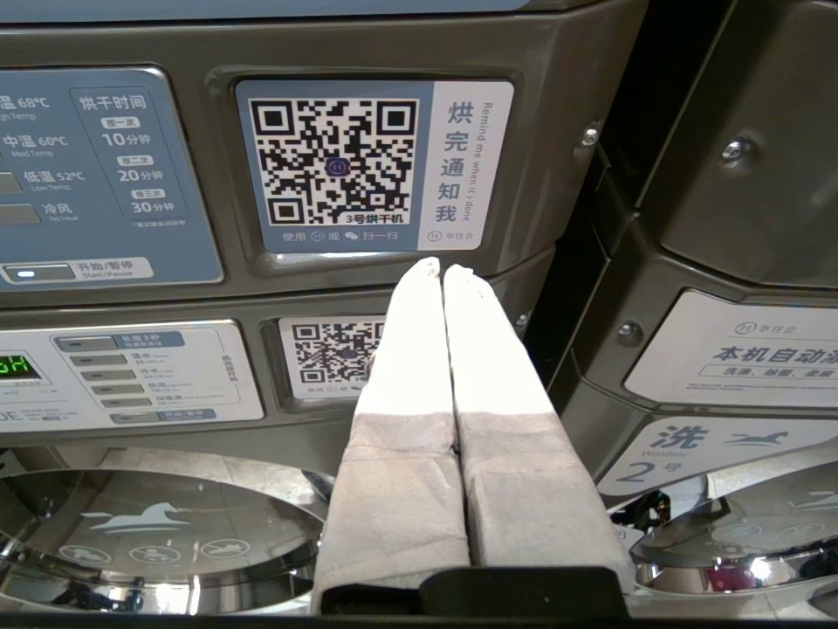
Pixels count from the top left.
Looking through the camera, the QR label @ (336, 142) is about 9 in away.
